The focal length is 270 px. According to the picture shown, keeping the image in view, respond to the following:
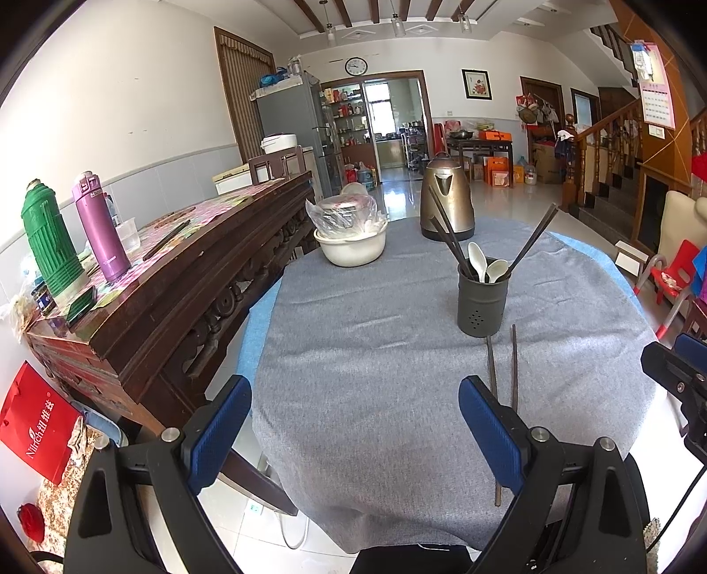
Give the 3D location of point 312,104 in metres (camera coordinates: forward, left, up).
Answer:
(2.317, 0.431, 2.134)

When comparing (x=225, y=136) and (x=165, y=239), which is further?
(x=225, y=136)

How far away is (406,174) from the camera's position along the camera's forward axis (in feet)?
14.333

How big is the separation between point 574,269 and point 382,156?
4693mm

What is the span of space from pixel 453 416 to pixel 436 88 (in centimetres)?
489.8

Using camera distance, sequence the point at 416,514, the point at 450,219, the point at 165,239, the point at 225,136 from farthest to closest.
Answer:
the point at 225,136 > the point at 450,219 > the point at 165,239 > the point at 416,514

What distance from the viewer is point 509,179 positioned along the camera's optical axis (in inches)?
131.37

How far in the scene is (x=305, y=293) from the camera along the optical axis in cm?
57.4

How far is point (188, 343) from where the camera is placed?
38.5cm

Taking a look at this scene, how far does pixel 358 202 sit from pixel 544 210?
2.979 meters

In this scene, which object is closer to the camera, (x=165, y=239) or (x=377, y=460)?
(x=377, y=460)

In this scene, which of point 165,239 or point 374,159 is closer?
point 165,239

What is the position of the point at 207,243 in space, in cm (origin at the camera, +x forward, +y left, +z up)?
(42.9, 26.1, 10.8)

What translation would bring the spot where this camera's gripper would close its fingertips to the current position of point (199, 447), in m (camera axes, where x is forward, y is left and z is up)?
(-0.066, 0.047, -0.009)

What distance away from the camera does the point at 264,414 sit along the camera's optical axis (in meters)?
0.335

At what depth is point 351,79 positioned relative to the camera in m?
3.369

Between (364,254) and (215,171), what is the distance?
1.911m

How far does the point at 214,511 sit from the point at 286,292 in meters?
0.836

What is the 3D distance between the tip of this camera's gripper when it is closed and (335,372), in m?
0.263

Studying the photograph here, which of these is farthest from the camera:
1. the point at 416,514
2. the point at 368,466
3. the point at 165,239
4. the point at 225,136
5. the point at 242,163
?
the point at 242,163

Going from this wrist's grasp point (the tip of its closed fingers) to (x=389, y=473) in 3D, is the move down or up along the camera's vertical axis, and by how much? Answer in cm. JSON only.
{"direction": "down", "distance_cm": 14.7}

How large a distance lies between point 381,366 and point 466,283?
166mm

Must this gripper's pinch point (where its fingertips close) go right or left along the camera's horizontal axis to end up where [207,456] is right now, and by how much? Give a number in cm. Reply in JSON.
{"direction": "left", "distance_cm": 4.6}

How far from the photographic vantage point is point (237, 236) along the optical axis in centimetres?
53.7

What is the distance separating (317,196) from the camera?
2470 millimetres

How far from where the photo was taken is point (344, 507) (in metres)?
0.234

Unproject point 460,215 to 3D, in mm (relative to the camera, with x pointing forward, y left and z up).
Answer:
(635, -277, 226)
